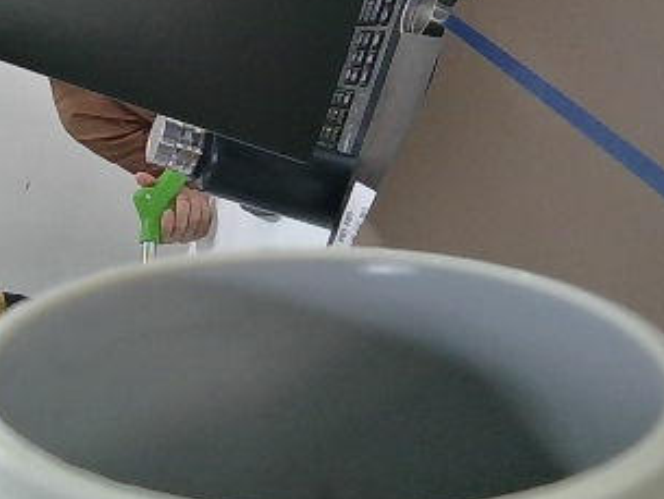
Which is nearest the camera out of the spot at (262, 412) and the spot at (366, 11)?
the spot at (262, 412)

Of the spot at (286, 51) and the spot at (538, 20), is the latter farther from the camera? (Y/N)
N

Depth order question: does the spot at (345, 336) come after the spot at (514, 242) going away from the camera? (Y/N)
N

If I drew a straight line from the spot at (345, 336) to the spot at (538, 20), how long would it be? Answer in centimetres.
46.3 centimeters

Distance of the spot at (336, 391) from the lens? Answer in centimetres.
15.9 centimeters

